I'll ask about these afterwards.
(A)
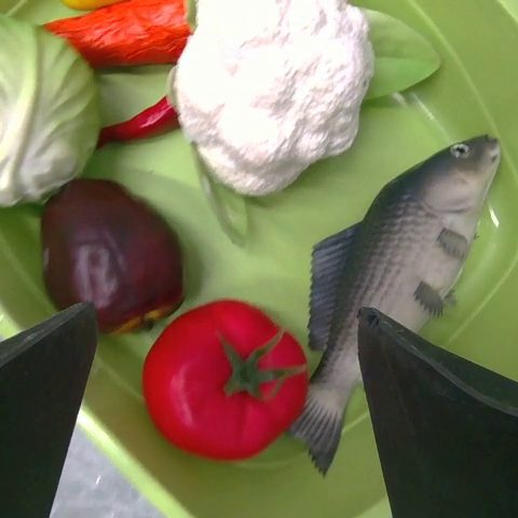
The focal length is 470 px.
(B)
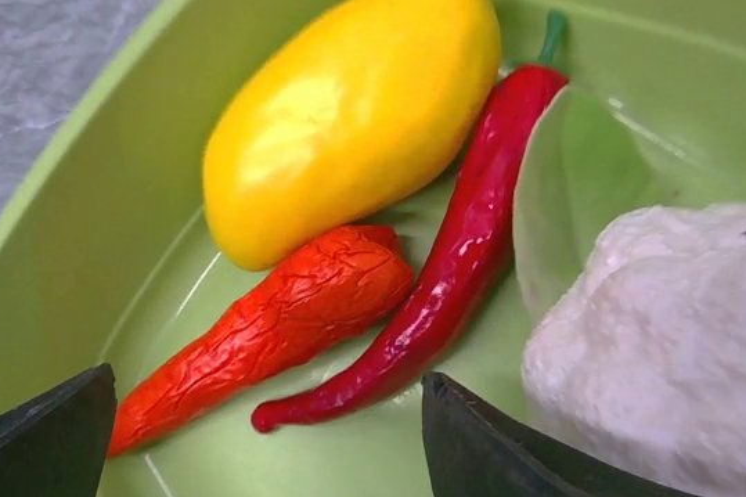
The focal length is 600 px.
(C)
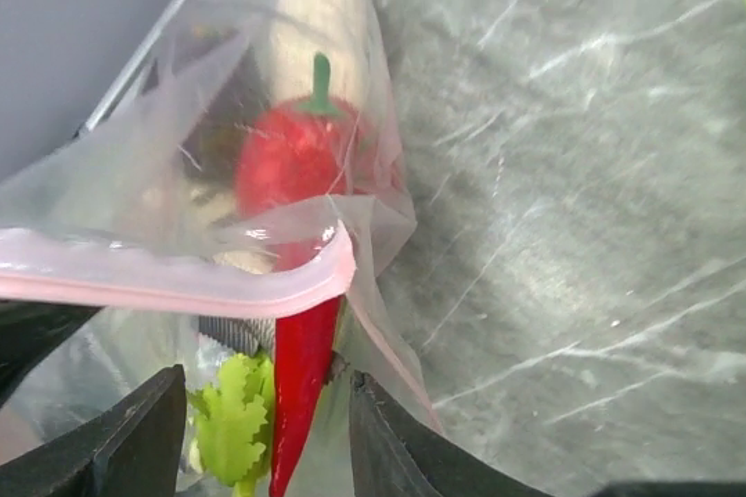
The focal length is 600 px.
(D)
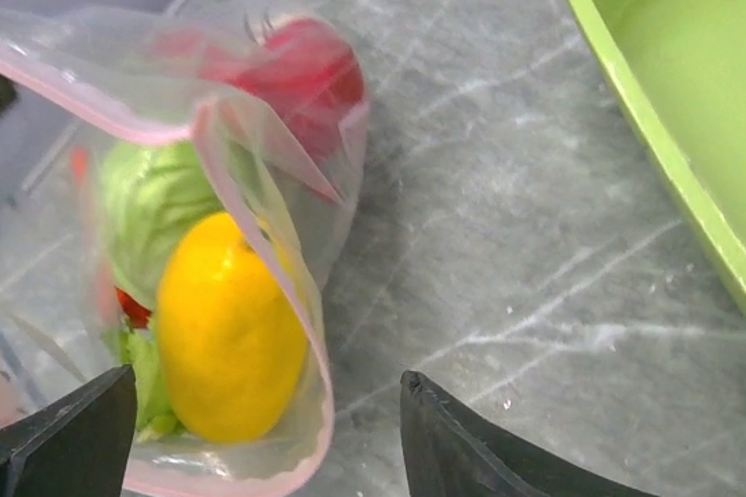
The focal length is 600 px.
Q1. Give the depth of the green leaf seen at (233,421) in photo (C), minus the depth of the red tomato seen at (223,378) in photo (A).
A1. 2.0 in

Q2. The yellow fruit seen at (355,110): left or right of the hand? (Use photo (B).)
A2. right

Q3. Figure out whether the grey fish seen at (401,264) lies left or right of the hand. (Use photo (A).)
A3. right

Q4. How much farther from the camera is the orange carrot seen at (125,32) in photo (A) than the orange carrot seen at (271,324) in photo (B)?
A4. 2.2 in

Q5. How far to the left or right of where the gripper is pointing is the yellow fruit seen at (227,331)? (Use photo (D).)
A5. left 0.6 in

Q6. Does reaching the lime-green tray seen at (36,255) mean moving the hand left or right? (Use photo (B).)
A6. left

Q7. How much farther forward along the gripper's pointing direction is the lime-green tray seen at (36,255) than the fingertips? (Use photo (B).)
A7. 2.6 in

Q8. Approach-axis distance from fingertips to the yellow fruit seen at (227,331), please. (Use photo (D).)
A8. 1.8 in

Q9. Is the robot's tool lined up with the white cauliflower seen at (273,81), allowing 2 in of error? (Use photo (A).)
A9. yes

